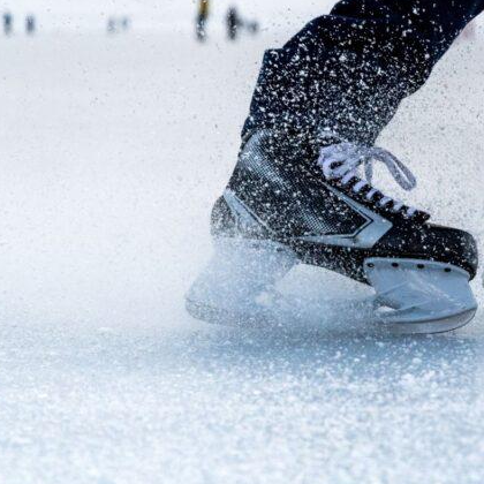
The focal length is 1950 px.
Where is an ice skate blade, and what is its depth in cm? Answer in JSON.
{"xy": [327, 305], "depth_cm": 198.4}
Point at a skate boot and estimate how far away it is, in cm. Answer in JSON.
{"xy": [330, 235], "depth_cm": 199.5}
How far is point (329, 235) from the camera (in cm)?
199.5
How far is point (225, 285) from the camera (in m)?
1.98
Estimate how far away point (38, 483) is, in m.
1.52
